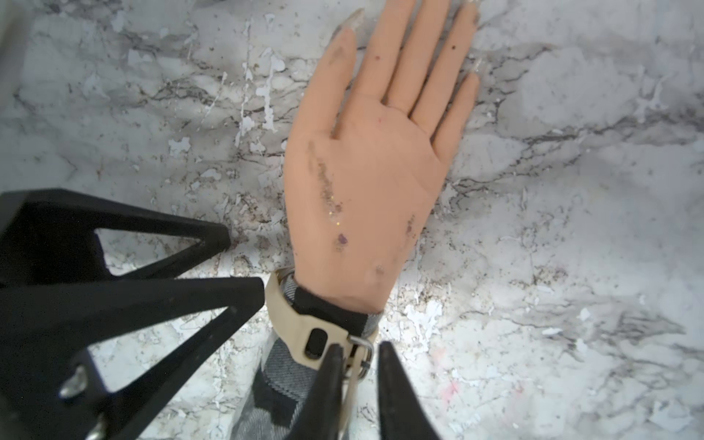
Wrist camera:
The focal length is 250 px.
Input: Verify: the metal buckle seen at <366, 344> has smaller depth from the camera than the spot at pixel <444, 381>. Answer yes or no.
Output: yes
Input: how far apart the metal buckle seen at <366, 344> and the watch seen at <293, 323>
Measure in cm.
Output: 3.4
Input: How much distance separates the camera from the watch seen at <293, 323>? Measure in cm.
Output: 11.2
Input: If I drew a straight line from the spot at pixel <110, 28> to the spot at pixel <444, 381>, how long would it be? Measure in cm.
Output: 30.6
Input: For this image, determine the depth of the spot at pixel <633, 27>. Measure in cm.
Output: 14.3
